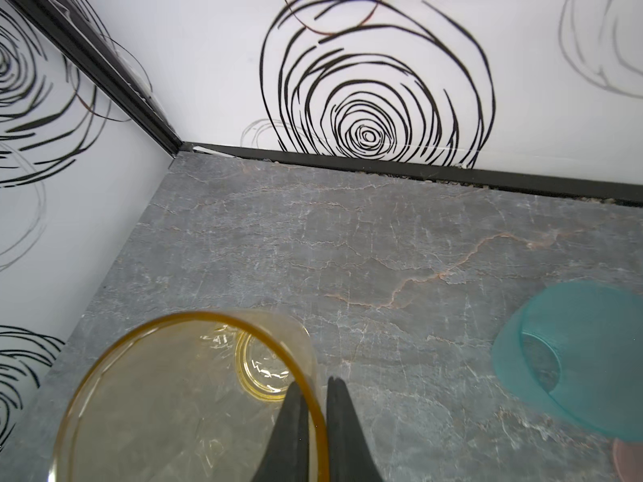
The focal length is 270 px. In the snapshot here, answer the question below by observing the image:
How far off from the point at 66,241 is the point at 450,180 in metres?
0.63

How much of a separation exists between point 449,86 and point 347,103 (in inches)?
5.02

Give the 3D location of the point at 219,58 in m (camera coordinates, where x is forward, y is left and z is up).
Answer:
(0.382, 0.147, 0.246)

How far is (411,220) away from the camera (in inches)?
13.58

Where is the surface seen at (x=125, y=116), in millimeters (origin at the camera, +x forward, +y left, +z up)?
(503, 373, 221)

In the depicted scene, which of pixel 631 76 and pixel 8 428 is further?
pixel 8 428

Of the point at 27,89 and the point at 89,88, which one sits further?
the point at 89,88

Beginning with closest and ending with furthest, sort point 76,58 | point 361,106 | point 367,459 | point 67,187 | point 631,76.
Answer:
point 367,459 → point 631,76 → point 361,106 → point 76,58 → point 67,187

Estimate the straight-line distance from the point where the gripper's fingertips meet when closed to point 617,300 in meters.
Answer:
0.20

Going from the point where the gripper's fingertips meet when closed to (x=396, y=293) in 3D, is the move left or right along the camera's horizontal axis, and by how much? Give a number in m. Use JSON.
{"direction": "right", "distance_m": 0.089}

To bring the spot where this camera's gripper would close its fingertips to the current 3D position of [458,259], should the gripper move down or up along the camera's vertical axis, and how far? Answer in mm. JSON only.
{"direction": "up", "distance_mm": 30}

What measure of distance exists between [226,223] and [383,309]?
271mm

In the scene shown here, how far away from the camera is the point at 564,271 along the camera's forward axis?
0.915 feet

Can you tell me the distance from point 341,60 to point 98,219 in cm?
49.9

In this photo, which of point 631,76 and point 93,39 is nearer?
point 631,76

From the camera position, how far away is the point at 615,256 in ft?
0.89

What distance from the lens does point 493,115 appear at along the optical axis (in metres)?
0.31

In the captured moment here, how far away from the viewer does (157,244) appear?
17.88 inches

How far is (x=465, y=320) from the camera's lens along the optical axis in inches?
11.24

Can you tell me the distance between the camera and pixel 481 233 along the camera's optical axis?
1.033 feet

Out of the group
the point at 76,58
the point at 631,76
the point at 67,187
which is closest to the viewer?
the point at 631,76

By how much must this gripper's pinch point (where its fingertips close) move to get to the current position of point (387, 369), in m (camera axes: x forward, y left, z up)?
(0.192, -0.072, -0.077)

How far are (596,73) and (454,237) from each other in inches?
7.04

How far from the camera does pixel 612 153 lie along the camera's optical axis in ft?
0.96

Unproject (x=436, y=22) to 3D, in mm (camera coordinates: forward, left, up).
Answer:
(256, -108, 193)

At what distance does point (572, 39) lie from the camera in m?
0.23

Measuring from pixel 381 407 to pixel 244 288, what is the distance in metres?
0.22
